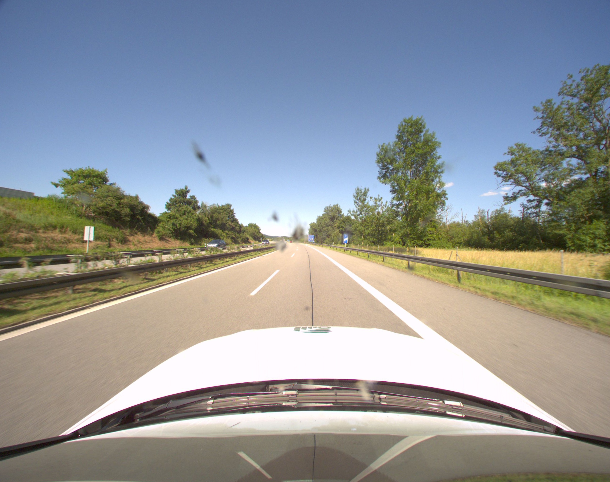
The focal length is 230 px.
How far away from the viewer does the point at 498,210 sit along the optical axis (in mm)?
58964

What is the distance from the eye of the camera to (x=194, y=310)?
17.5 ft

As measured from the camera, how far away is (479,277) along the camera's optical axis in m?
9.85

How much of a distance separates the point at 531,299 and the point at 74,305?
35.1 ft

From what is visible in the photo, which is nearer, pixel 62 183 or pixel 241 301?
pixel 241 301

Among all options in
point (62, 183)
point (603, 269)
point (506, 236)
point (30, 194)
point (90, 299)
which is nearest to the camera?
point (90, 299)

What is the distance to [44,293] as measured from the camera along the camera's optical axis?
5.69 m

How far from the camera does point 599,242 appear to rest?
28.1 m

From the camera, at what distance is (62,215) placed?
25.6m

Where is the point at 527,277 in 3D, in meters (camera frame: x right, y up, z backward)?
(5.04, -0.87, -5.27)

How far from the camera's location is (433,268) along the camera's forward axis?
1214 cm

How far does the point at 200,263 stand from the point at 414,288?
11753mm

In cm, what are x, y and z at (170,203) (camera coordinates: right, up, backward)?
(-3499, 903, -5739)

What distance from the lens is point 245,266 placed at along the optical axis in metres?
14.9

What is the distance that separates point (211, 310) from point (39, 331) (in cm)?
283

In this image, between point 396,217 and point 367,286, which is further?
point 396,217

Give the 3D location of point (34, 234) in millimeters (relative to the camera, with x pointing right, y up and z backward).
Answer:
(-24301, 428, -20187)

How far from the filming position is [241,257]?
20689 millimetres

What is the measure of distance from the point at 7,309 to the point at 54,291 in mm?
1279

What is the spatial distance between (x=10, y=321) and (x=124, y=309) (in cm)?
167

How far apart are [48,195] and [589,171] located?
6564 centimetres

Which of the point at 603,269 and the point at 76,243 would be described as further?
the point at 76,243

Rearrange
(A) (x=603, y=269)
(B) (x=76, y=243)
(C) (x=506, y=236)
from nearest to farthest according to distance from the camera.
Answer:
(A) (x=603, y=269), (B) (x=76, y=243), (C) (x=506, y=236)
